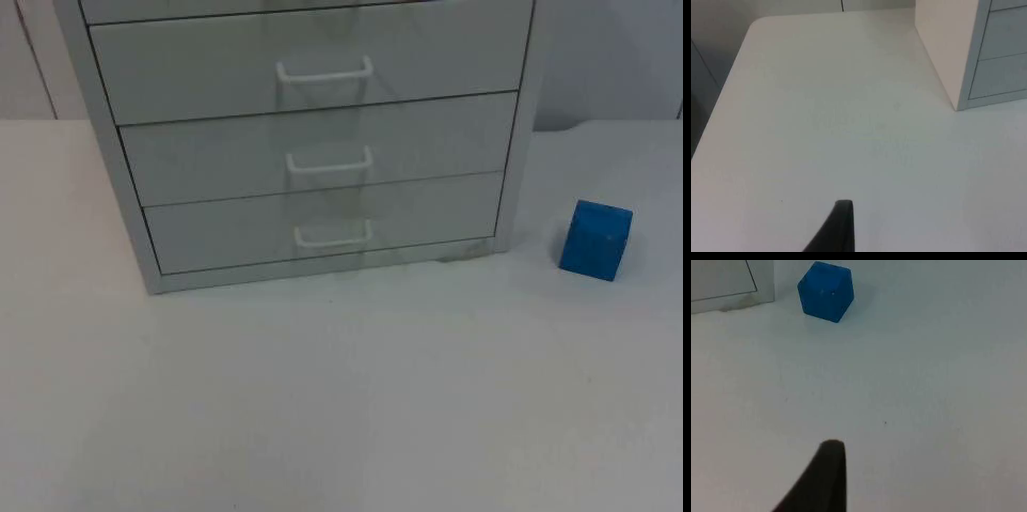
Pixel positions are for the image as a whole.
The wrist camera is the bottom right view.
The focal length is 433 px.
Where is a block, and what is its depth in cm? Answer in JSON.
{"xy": [825, 290], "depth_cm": 50.3}
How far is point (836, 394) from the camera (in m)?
0.467
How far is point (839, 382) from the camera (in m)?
0.477
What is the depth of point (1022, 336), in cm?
50.0
